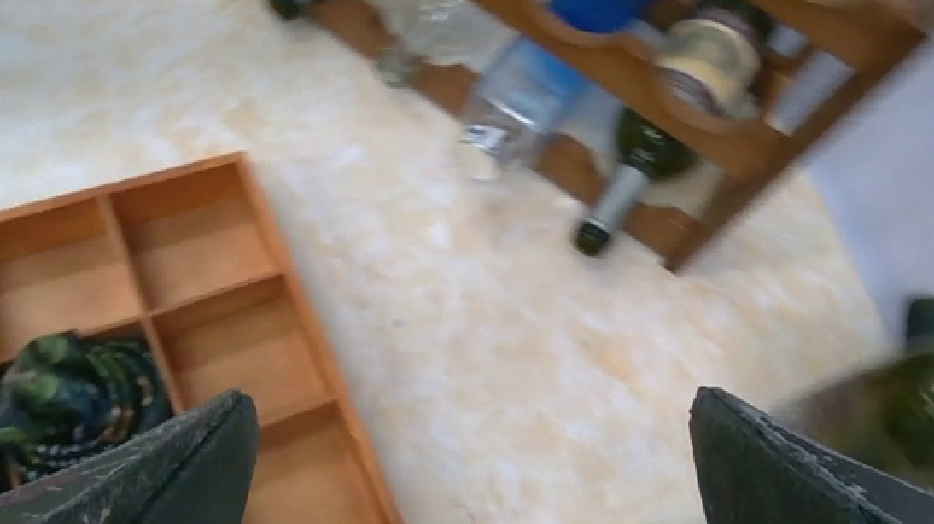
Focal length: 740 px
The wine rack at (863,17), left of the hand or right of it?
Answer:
right
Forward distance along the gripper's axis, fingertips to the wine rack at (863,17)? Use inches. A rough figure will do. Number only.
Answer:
10
